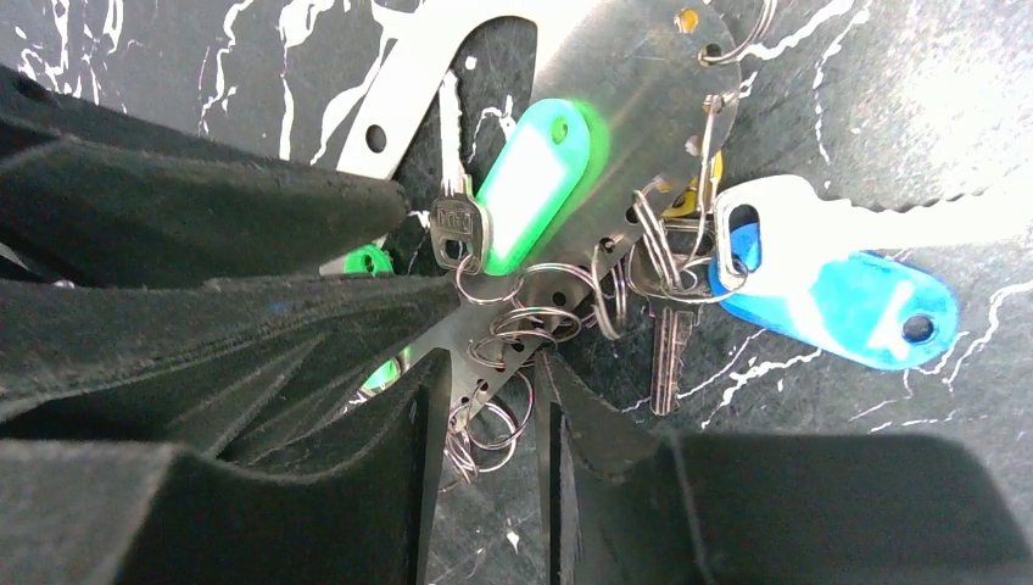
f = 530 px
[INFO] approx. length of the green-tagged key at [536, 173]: 4.5 cm
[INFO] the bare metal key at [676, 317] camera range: 13.0 cm
